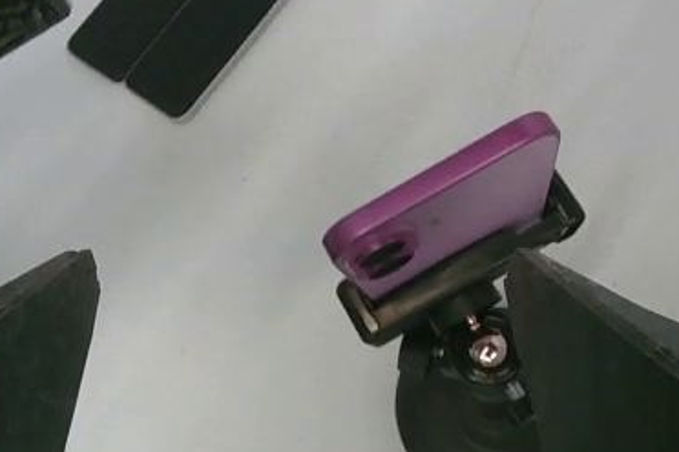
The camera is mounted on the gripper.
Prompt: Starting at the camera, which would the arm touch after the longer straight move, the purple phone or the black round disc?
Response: the black round disc

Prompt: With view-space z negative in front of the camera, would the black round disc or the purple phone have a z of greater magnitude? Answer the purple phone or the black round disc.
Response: the black round disc

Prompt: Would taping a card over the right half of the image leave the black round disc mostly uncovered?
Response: no

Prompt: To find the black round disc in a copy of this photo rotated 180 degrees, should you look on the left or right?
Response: left

